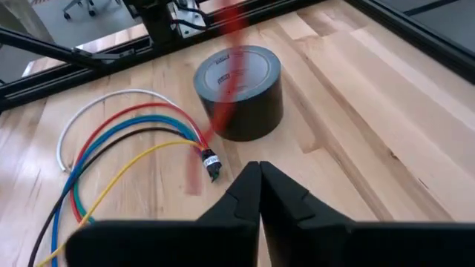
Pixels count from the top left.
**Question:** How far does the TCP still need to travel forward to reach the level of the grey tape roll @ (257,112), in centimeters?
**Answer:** 16.9

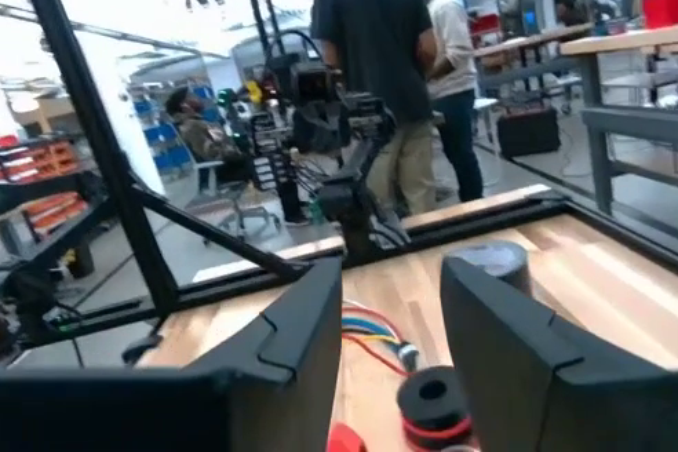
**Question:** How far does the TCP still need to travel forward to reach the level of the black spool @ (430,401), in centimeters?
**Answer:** 20.3

